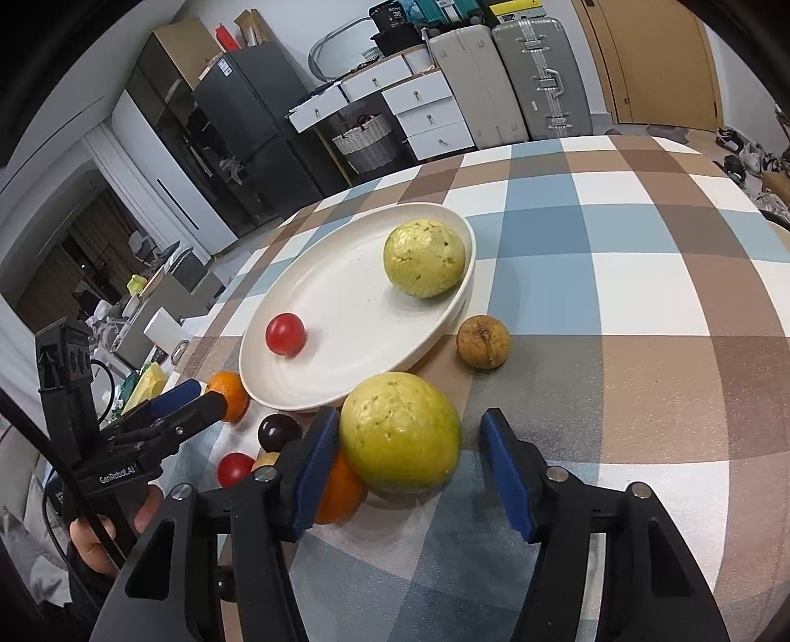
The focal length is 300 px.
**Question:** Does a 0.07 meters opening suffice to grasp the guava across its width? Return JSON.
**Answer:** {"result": true}

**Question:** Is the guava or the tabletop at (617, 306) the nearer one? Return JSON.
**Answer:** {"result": "guava"}

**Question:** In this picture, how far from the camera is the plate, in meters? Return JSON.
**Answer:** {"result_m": 0.171}

